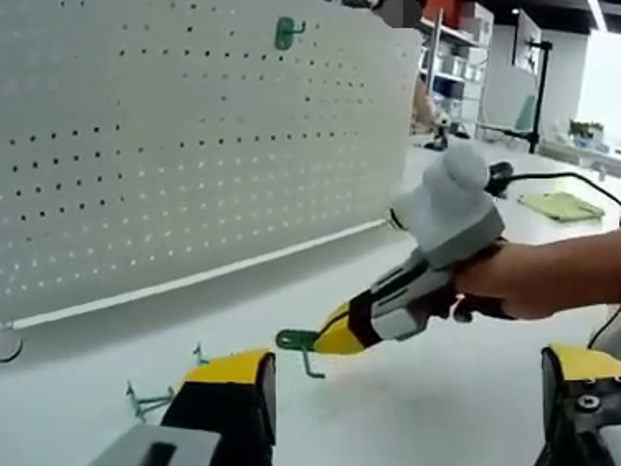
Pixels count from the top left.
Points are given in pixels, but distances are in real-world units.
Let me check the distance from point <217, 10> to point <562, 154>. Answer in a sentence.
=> The distance separating point <217, 10> and point <562, 154> is roughly 328.8 centimeters.
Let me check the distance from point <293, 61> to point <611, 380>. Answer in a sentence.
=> The distance separating point <293, 61> and point <611, 380> is roughly 45.9 centimeters.
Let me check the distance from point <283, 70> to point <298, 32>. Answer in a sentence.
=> The distance separating point <283, 70> and point <298, 32> is roughly 5.5 centimeters.
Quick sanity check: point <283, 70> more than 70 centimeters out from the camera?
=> nope
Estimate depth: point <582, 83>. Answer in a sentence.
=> The distance from the camera to point <582, 83> is 366.6 centimeters.
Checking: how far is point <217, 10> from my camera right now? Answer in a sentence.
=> Point <217, 10> is at a depth of 33.2 centimeters.
